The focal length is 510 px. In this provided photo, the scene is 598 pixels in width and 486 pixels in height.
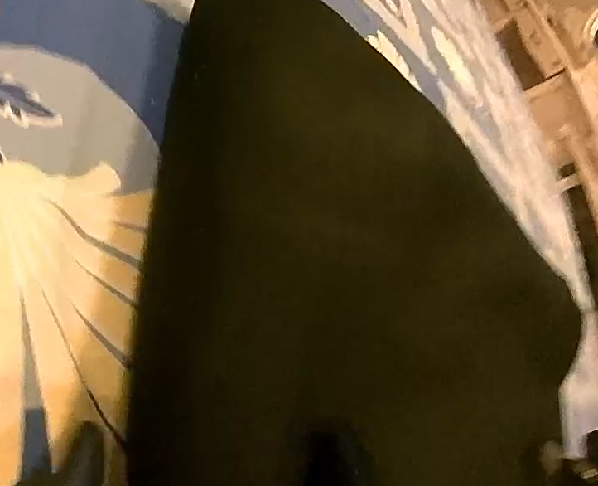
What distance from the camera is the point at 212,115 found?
16.2 cm

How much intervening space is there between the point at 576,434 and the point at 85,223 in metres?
0.661

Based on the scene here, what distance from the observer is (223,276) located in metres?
0.139

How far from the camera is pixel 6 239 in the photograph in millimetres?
118

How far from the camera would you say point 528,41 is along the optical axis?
2437 millimetres

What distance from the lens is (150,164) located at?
16.9 cm

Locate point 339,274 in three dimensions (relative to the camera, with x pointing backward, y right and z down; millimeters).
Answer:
(-164, 13, 10)

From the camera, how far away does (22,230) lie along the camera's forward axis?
0.402 ft

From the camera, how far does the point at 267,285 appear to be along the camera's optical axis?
0.475 ft

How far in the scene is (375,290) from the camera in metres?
0.175

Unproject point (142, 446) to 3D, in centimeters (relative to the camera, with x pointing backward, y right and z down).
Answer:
(-11.7, -3.9, 5.1)

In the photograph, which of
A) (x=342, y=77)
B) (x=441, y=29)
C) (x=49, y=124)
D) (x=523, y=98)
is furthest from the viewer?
(x=523, y=98)

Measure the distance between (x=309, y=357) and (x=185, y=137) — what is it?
0.267 feet

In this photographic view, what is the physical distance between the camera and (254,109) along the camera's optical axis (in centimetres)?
16.6

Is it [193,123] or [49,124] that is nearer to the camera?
[49,124]

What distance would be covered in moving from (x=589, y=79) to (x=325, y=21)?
2.938 m

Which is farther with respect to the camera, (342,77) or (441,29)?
(441,29)

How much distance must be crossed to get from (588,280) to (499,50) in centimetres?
104.9

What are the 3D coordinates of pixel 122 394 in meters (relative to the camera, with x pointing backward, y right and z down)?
(-0.129, -0.048, 0.041)

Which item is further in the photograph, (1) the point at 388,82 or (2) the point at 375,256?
(1) the point at 388,82

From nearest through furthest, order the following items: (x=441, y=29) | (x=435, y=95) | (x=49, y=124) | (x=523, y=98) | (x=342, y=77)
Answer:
(x=49, y=124), (x=342, y=77), (x=435, y=95), (x=441, y=29), (x=523, y=98)

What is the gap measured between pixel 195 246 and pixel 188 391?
42 mm

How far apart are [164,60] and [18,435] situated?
156 mm
